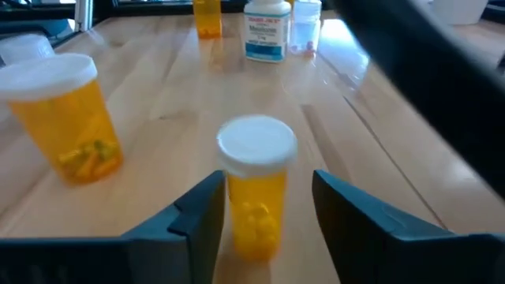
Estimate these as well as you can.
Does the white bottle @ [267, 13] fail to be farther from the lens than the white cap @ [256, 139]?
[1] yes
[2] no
2
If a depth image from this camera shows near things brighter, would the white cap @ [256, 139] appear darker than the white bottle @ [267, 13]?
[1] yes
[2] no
2
